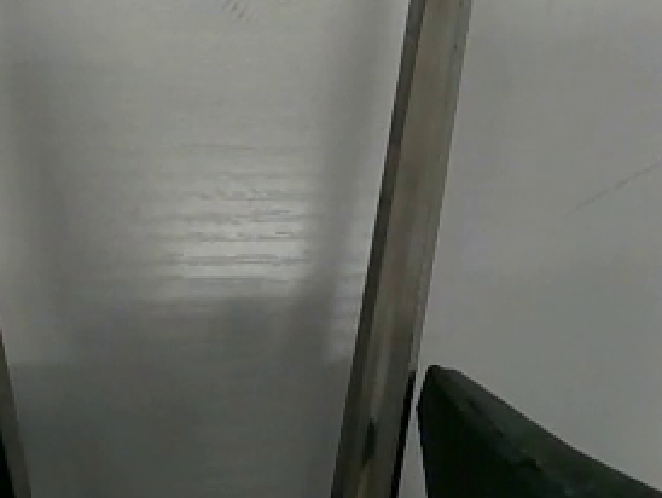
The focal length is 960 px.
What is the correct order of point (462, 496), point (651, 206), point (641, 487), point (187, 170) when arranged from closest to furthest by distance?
point (641, 487)
point (462, 496)
point (187, 170)
point (651, 206)

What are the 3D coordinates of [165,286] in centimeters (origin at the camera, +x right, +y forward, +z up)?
(-2.7, 15.3, -0.6)

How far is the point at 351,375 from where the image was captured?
6.34 inches

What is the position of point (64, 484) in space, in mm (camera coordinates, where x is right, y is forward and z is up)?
(-43, 148, -38)

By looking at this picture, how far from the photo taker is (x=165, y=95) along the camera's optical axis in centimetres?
15.3

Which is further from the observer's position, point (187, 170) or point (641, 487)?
point (187, 170)

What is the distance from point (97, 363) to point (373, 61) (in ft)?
0.221

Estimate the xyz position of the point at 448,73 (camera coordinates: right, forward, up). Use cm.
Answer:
(1.9, 16.5, 2.9)

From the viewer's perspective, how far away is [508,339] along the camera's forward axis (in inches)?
6.64

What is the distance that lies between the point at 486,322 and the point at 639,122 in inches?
1.78

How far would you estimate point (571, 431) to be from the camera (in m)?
0.172

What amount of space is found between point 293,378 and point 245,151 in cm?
3.8

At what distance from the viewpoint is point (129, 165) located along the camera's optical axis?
151 millimetres

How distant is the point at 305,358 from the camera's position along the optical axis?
0.159m

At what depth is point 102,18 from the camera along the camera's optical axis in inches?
5.89

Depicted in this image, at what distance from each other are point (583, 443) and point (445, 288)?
0.038 m

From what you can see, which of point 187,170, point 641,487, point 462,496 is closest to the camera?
point 641,487

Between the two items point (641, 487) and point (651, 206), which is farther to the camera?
point (651, 206)

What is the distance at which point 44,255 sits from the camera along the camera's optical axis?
0.148 metres

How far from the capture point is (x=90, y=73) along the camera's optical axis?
14.9cm

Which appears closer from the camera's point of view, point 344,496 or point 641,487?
point 641,487

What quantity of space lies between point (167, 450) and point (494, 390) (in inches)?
2.25

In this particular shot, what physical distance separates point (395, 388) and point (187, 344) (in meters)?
0.036
